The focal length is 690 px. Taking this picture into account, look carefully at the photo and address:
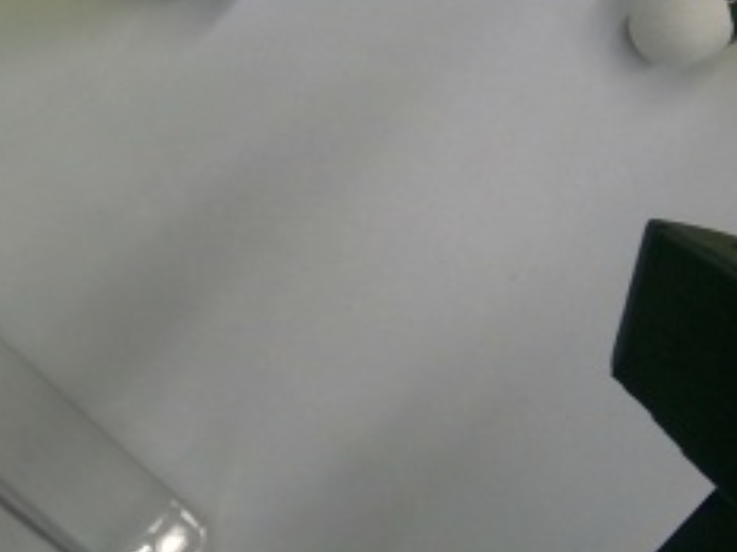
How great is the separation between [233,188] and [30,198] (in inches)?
2.19

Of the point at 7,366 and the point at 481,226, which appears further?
the point at 481,226

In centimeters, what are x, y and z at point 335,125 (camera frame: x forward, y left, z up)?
(19.7, 1.0, 4.3)

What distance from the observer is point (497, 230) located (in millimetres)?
214

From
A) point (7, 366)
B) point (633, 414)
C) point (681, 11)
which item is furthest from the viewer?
point (633, 414)

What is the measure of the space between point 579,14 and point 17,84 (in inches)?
6.36

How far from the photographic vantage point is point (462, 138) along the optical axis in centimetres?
20.8

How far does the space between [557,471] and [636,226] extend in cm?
7.9

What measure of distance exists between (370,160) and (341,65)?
1.10 inches

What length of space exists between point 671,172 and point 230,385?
5.85 inches

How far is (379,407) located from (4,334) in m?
0.109

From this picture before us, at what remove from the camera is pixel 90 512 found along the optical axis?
0.606 feet

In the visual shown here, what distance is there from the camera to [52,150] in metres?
0.174

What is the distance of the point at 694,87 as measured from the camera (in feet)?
0.746

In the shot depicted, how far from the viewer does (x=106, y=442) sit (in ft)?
0.605

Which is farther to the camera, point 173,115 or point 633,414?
point 633,414

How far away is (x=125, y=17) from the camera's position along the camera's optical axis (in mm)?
178

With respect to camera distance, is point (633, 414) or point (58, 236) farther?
point (633, 414)

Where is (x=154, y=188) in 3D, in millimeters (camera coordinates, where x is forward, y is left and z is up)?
(183, 59, 24)

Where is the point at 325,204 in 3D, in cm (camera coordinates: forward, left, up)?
(19.8, 1.3, 2.0)

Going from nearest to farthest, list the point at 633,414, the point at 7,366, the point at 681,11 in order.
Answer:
the point at 7,366 < the point at 681,11 < the point at 633,414

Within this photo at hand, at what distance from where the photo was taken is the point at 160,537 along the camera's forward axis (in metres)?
0.191

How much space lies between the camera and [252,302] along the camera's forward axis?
0.194 metres
